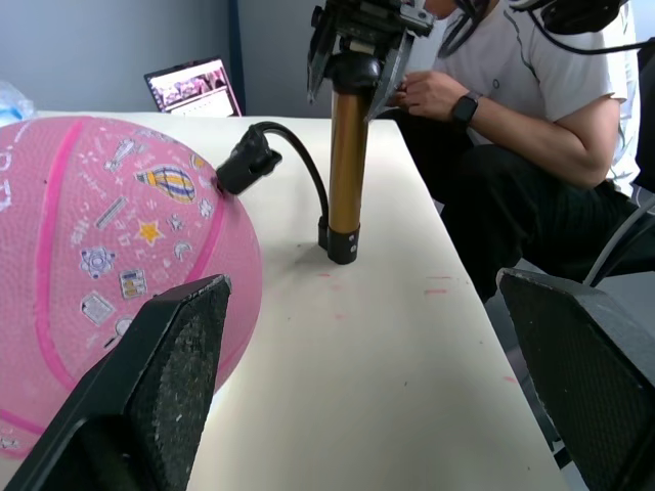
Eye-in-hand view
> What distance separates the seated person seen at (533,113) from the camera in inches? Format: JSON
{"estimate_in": 34.0}
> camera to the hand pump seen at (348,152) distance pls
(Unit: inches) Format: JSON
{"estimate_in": 11.5}
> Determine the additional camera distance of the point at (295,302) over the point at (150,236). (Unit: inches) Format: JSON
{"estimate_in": 6.3}
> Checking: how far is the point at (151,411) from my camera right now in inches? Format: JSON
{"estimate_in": 2.4}
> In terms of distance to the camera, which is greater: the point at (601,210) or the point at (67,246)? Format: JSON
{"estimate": "point at (601,210)"}
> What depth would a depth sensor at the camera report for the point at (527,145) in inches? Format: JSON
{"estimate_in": 32.3}
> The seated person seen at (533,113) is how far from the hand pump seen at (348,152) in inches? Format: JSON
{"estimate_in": 29.6}
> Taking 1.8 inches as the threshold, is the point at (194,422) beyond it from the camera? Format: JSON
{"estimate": true}
